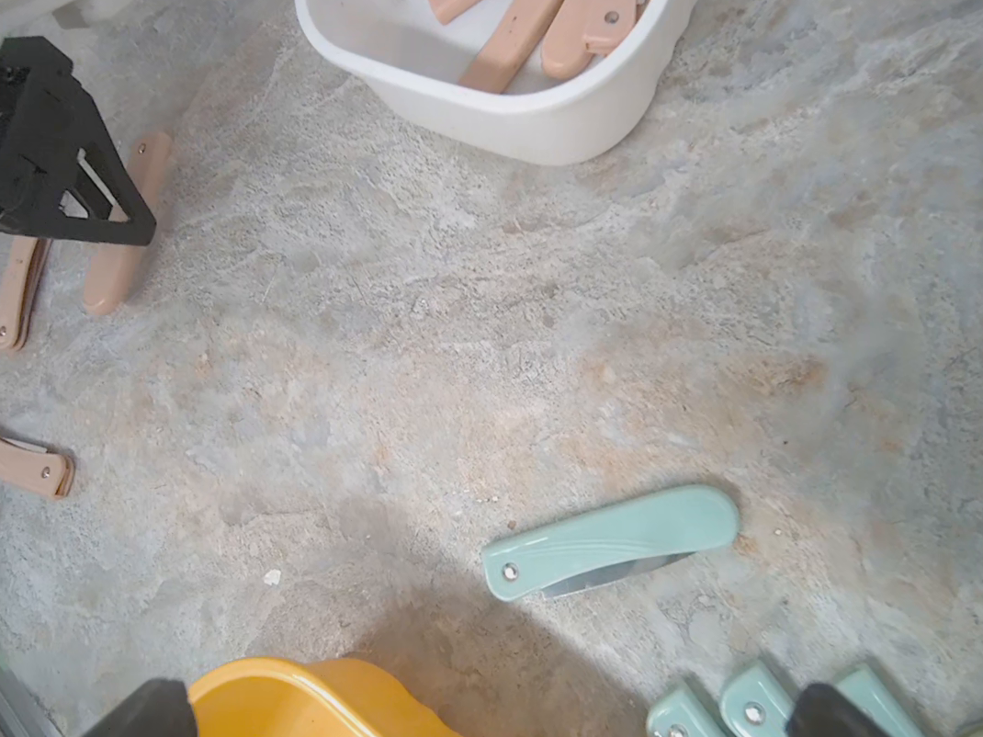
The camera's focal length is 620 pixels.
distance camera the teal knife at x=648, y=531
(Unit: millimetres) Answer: Roughly 232 mm
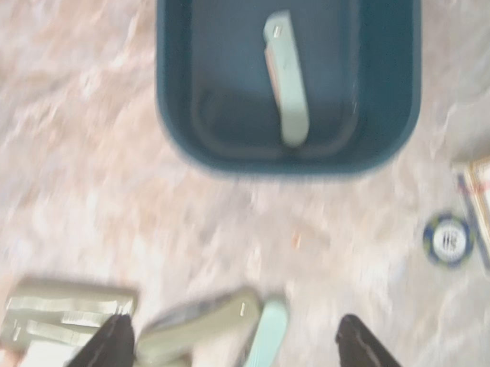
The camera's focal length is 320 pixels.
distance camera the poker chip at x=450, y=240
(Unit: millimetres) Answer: Roughly 259 mm
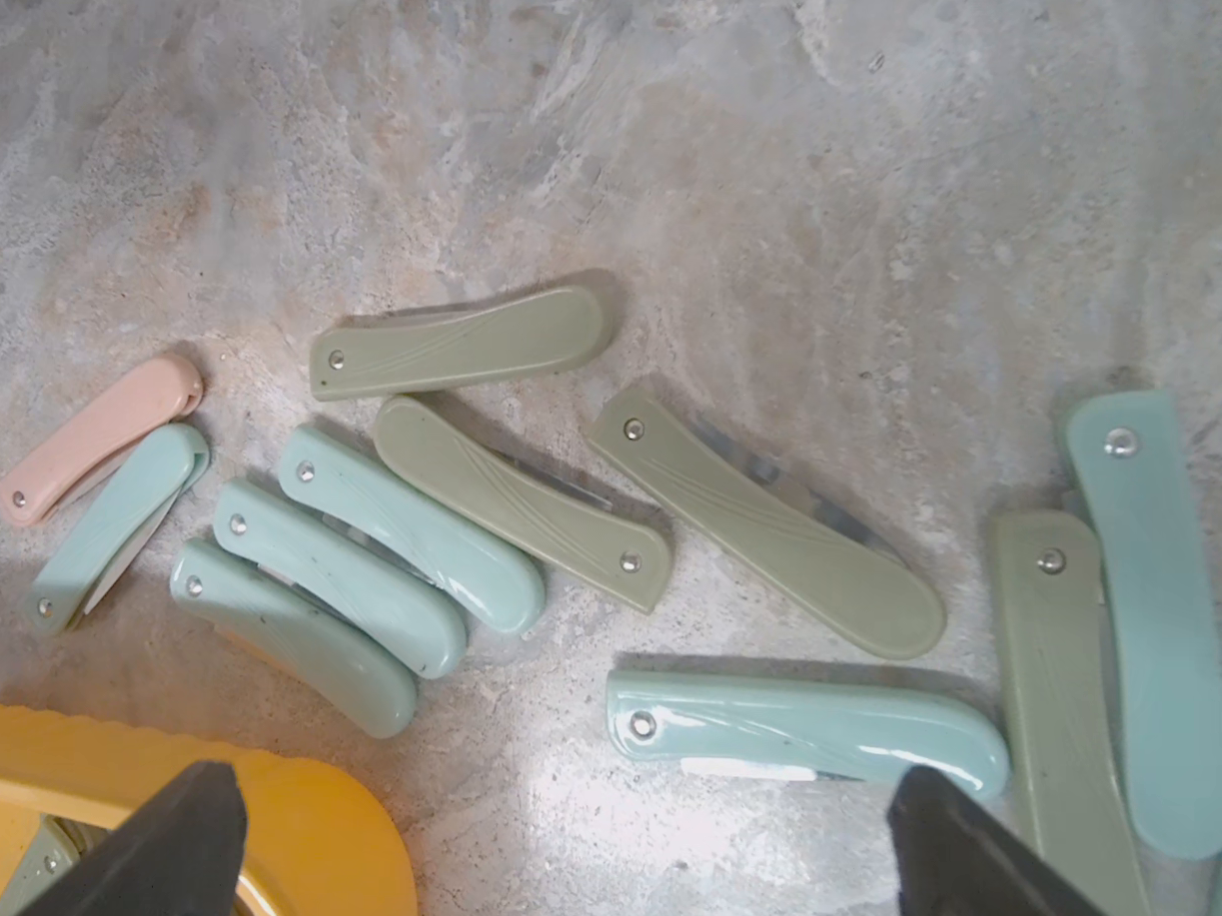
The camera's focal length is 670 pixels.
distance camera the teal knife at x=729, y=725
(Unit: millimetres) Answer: Roughly 176 mm
